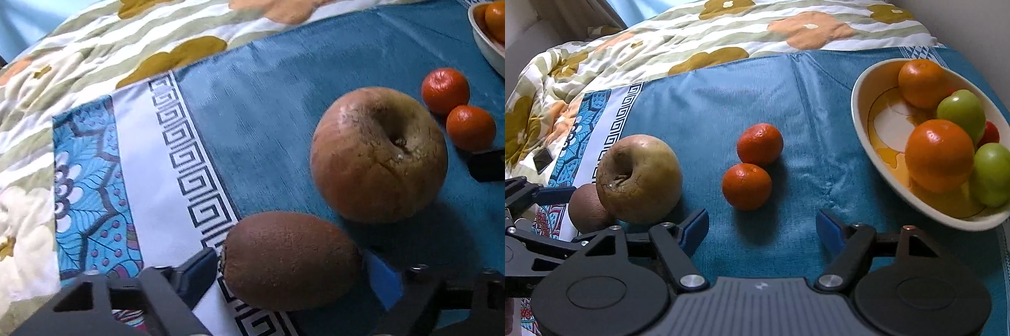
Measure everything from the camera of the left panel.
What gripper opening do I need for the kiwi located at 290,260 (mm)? That'd be about 44 mm.
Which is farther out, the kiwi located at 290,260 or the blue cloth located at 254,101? Looks like the blue cloth.
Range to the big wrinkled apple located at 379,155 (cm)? Estimated at 13.0 cm.
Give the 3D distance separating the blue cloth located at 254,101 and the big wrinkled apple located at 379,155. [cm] Just about 13.8 cm.
